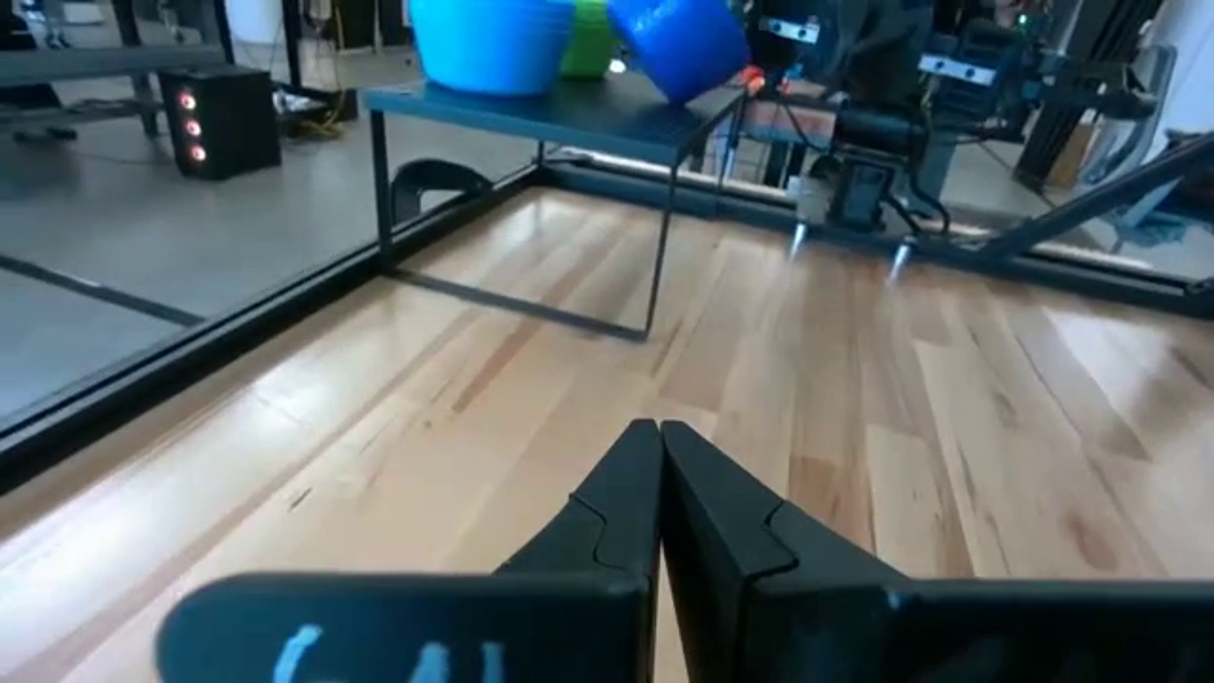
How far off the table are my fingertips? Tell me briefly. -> To bring its tips level with the table, the hand must descend 5.6 inches.
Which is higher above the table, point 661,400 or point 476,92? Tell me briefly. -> The one that's higher is point 476,92.
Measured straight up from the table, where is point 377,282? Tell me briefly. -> Measured up from the table, point 377,282 is at 0.0 inches.
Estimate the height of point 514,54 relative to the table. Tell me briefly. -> Measured up from the table, point 514,54 is at 6.5 inches.
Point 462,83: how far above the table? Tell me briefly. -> Measured up from the table, point 462,83 is at 5.6 inches.
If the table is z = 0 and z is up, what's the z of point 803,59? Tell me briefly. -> Relative to the table, the height of point 803,59 is 7.3 inches.
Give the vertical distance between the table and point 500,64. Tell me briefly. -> Relative to the table, the height of point 500,64 is 6.3 inches.
